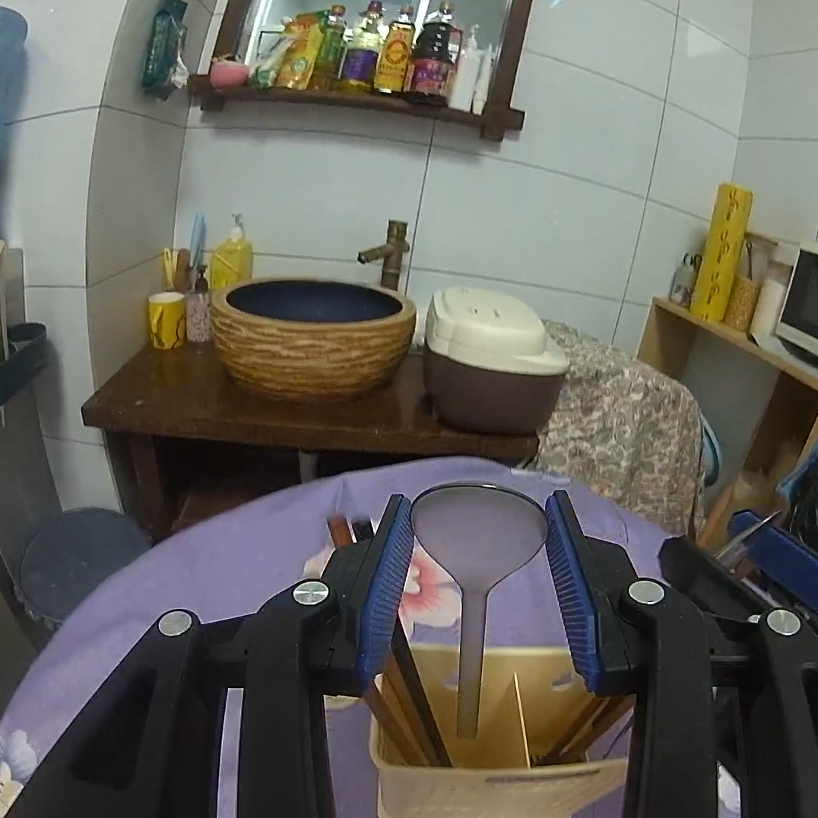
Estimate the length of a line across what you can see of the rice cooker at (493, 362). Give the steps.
True size ≈ 22.4 cm
Edges: (424, 354), (566, 371)
Apparent size = √((566 - 424)² + (371 - 354)²) = 143 px
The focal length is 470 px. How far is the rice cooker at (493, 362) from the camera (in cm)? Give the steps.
Depth = focal length × true size / apparent size = 470 × 22.4 / 143 = 73.6 cm
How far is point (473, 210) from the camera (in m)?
1.063
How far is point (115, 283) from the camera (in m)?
0.654
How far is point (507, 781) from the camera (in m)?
0.149
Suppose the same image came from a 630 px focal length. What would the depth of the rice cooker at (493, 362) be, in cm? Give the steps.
Depth = focal length × true size / apparent size = 630 × 22.4 / 143 = 98.7 cm
